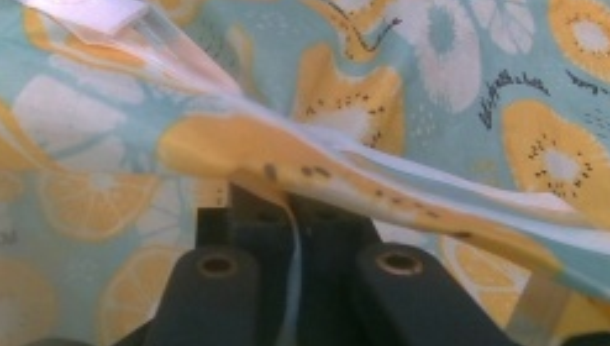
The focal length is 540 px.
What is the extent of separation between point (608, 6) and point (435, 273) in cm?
22.6

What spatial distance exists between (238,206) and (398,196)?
2.7cm

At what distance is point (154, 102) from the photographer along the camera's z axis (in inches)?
4.05

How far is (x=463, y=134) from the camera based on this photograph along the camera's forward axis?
210 millimetres

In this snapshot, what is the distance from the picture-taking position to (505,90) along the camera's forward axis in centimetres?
22.1

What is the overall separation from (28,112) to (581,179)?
18.9 centimetres

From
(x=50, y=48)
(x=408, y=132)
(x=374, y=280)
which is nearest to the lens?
(x=374, y=280)

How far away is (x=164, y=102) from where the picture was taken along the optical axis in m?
0.103

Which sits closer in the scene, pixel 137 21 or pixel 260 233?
pixel 260 233

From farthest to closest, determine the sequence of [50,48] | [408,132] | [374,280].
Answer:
[408,132], [50,48], [374,280]

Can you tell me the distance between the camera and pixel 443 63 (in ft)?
0.709

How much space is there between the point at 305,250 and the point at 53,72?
67 mm

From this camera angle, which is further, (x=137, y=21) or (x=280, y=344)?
(x=137, y=21)

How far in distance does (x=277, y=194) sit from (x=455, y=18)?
159 mm

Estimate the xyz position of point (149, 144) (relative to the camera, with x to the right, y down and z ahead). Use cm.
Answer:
(-2.9, -0.5, 9.8)

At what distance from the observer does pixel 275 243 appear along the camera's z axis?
8.4 centimetres

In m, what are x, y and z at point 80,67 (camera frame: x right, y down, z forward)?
(-0.048, -0.022, 0.108)

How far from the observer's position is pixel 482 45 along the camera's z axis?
0.741 ft

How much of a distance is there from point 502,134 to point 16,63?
6.73 inches

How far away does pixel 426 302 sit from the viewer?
0.069 metres

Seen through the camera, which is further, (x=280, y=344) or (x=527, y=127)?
(x=527, y=127)

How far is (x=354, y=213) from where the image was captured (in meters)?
0.092

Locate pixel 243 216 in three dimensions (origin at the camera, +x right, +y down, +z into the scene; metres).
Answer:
(-0.010, 0.007, 0.085)
